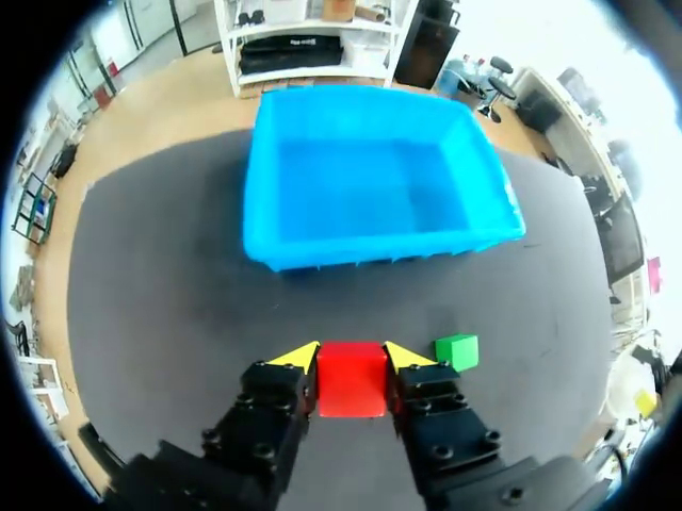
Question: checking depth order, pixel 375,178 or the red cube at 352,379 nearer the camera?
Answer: The red cube at 352,379

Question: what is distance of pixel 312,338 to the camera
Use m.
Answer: 0.183 metres

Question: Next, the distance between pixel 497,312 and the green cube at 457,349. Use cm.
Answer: 9.0 centimetres

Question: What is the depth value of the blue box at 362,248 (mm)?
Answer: 135 millimetres

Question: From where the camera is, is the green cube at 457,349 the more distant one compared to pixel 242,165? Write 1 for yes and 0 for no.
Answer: 0

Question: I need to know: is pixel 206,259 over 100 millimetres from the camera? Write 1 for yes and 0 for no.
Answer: 1

